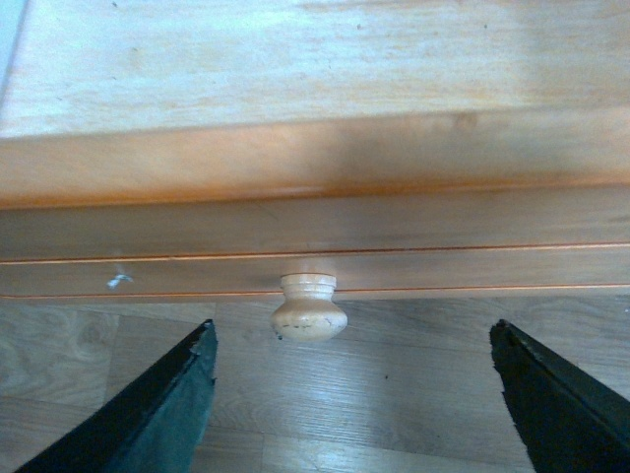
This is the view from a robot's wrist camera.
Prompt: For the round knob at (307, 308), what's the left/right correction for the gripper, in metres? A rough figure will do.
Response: left by 0.01m

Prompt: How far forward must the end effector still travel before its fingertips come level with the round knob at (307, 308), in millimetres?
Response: about 17mm

